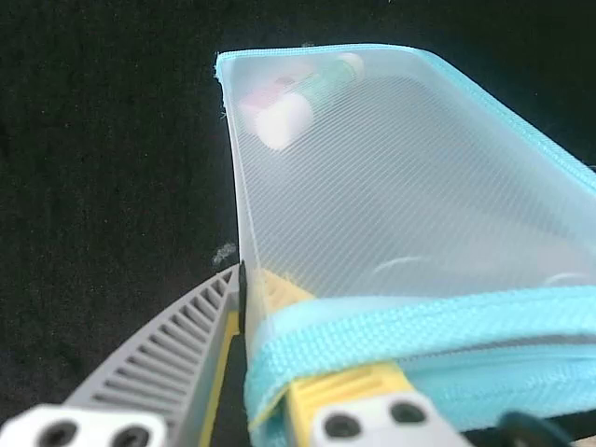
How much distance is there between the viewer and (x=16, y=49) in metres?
0.304

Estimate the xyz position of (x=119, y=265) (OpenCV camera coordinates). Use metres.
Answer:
(-0.122, 0.029, 0.288)

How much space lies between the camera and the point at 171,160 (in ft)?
0.961

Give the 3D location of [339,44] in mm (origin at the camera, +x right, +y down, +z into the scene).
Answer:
(29, -125, 295)

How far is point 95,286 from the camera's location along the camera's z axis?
0.286m

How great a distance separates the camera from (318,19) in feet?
0.983

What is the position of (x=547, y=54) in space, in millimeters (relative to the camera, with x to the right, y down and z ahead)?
(172, -116, 291)

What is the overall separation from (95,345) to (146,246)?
0.071 metres

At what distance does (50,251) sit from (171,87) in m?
0.140

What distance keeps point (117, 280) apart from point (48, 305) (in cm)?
4.9

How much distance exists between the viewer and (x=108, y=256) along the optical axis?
28.9 centimetres

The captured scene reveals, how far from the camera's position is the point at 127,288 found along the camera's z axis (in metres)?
0.287

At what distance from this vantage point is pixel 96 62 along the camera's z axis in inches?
11.84

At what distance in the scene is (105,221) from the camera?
0.956ft

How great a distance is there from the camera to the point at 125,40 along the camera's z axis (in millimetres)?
302

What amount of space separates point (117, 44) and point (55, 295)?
180 mm

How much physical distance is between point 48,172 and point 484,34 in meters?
0.317

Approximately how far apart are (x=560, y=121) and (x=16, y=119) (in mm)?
377
